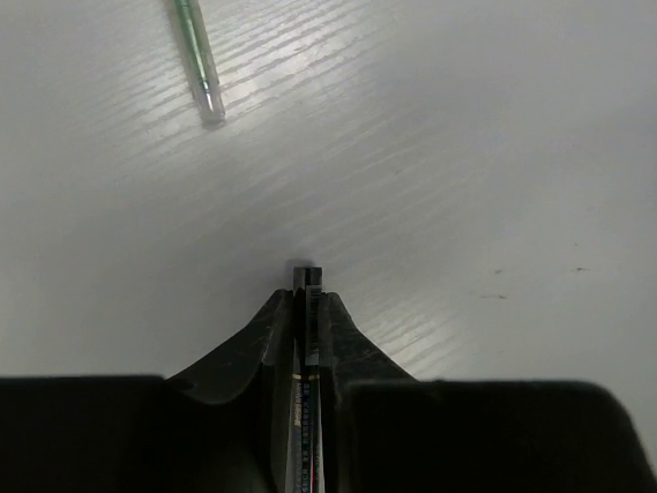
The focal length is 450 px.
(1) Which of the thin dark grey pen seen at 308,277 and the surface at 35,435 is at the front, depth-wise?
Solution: The surface at 35,435.
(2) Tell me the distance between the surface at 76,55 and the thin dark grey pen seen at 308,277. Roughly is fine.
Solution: Approximately 0.10 meters.
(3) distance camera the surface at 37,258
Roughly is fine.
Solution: Approximately 0.14 meters.
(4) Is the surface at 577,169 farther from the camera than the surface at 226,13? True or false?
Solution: True.
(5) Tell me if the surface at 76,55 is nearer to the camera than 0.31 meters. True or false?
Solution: True.
